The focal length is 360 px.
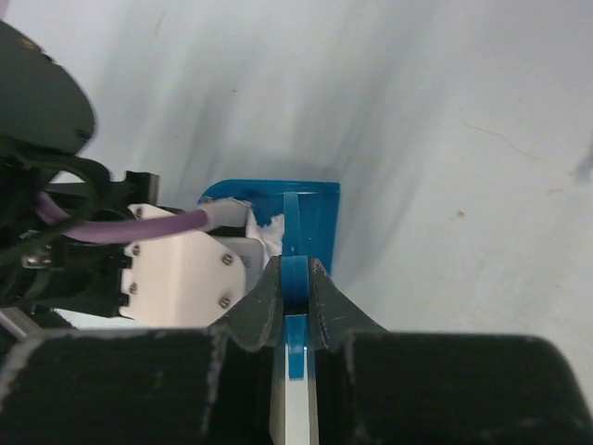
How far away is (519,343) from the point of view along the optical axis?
0.035m

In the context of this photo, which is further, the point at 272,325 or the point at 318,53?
the point at 318,53

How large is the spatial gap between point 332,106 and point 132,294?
199mm

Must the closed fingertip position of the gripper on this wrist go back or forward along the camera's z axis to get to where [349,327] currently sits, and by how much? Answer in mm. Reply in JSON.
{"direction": "back", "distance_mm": 70}

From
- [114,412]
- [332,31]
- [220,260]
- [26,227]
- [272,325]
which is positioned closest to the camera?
[114,412]

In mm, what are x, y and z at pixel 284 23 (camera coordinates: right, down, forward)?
(-14, -173, 309)

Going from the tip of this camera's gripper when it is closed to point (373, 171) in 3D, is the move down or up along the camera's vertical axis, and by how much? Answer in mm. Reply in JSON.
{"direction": "up", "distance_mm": 57}

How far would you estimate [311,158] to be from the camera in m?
0.289

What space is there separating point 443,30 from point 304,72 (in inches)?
4.30

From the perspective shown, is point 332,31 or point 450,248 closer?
point 450,248

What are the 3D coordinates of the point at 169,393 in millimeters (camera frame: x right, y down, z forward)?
(-12, 15, 31)

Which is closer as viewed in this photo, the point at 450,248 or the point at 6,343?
the point at 450,248

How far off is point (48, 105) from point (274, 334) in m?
0.120

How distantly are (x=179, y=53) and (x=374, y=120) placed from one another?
0.206 m

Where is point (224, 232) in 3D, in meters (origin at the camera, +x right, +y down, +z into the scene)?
(-0.038, 0.004, 0.180)

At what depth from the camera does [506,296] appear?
23.5 cm

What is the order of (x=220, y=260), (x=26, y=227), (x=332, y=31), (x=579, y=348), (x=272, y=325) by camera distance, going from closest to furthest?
(x=272, y=325), (x=26, y=227), (x=220, y=260), (x=579, y=348), (x=332, y=31)

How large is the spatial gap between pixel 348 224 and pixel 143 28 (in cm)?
29.6

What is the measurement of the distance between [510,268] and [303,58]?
0.224 metres

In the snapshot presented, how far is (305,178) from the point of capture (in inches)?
11.40

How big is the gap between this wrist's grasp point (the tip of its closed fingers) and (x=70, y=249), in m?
0.116

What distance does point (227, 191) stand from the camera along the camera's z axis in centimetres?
28.6

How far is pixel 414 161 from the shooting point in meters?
0.262

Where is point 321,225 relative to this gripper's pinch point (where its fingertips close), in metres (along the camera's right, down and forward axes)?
(0.017, -0.016, 0.124)

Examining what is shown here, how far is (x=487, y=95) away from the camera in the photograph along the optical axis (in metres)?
0.250

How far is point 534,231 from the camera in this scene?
9.16 inches

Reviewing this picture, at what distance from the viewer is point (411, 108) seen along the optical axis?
0.874 feet
